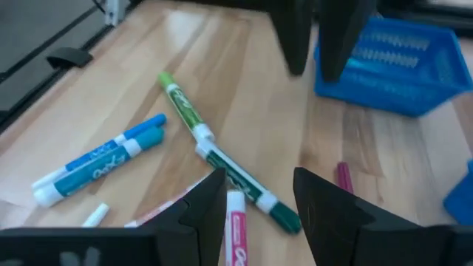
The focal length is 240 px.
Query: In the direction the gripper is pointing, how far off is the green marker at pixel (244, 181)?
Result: roughly 8.7 centimetres
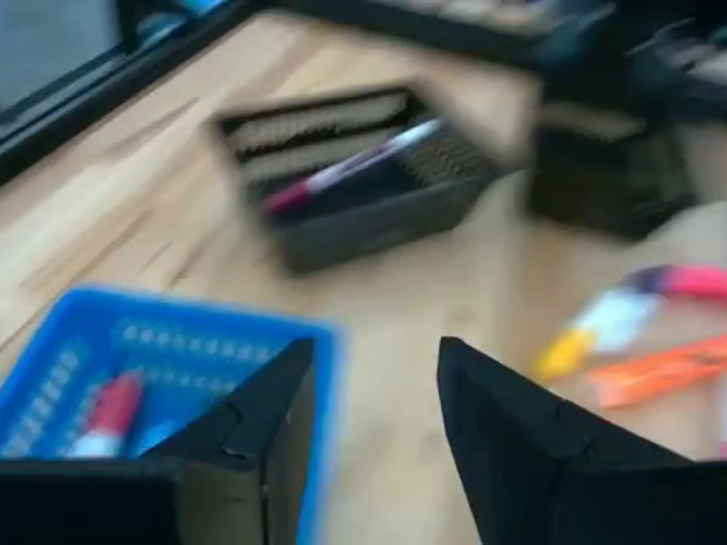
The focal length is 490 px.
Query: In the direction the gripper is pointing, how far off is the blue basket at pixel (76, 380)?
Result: roughly 7.4 centimetres
